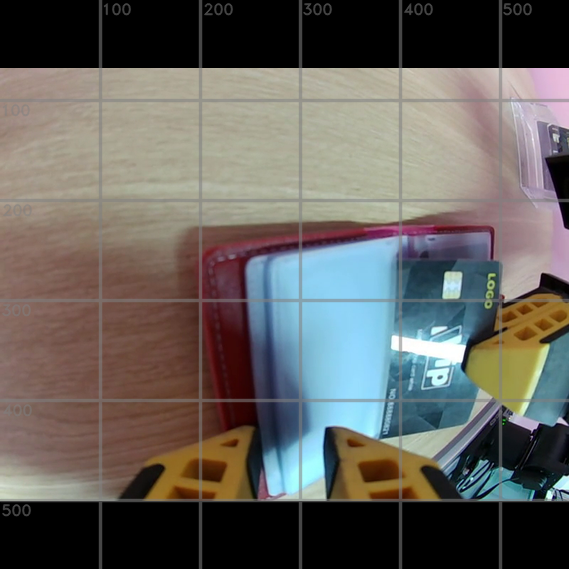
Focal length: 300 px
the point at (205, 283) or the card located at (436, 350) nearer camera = point at (205, 283)
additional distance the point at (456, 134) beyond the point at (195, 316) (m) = 0.05
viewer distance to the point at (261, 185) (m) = 0.08
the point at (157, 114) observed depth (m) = 0.06
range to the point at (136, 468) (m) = 0.07
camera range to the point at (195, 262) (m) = 0.08
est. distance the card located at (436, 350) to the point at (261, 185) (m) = 0.09
